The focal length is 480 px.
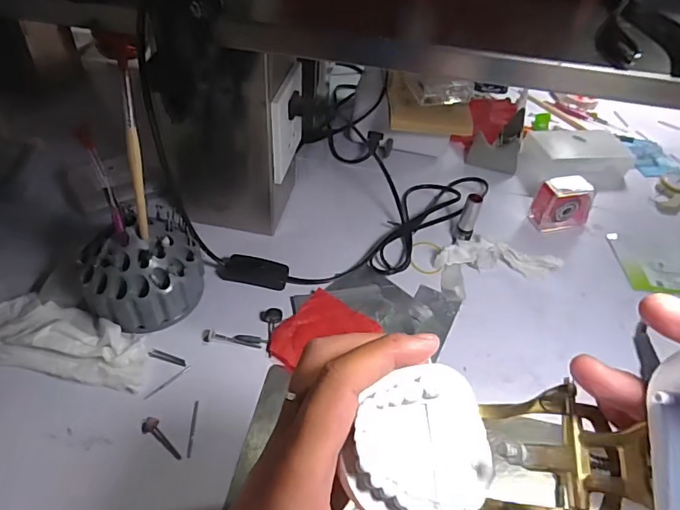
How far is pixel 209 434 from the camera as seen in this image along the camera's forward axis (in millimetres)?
358

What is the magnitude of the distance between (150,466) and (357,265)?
255 mm

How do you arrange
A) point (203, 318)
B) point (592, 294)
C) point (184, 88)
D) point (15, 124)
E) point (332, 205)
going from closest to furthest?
point (184, 88)
point (203, 318)
point (592, 294)
point (332, 205)
point (15, 124)

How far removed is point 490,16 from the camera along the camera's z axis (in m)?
0.49

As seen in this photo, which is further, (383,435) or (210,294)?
(210,294)

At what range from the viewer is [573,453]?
0.709 feet

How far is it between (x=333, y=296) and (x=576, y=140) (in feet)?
1.31

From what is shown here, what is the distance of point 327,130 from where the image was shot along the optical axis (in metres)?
0.64

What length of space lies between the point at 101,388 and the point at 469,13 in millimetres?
487

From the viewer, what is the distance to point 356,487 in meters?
0.20

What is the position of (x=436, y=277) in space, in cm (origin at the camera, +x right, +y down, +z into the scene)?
(9.6, 2.4, 48.6)

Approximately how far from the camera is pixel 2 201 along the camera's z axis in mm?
513

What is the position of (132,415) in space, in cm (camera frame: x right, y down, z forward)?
(-16.0, 12.4, 36.3)

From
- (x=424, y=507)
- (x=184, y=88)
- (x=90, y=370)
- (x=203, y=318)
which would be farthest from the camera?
(x=203, y=318)

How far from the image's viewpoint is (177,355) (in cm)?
40.0

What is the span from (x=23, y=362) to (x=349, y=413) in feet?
1.02

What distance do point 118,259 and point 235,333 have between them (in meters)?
0.12

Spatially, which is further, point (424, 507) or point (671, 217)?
point (671, 217)

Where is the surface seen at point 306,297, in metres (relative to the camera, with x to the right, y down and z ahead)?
(-0.033, 0.041, 0.456)

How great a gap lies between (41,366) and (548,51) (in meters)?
0.54

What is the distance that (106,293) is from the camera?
38.4 cm

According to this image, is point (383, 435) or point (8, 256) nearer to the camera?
point (383, 435)

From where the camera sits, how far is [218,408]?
1.222ft
